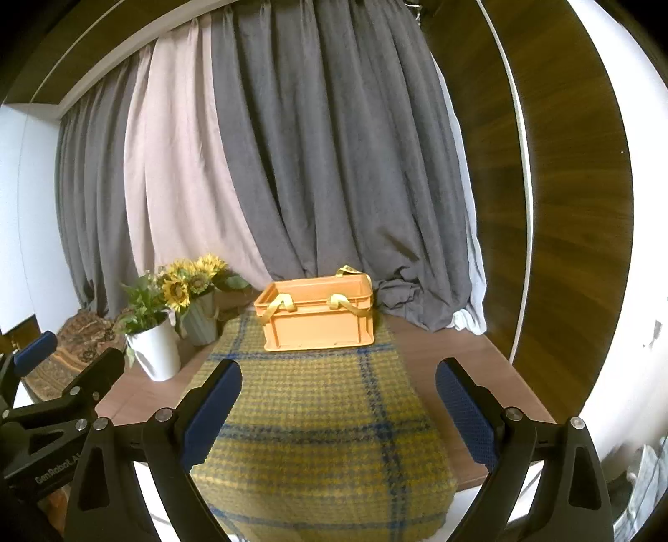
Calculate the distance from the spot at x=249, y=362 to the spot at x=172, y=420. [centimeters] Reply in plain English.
The real-world distance between the spot at x=249, y=362 and the spot at x=172, y=420 is approximately 58.7 centimeters.

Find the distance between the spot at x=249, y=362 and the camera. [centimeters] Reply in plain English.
From the viewpoint of this photo, the spot at x=249, y=362 is 60.3 centimeters away.

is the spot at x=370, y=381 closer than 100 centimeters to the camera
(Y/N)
Y.

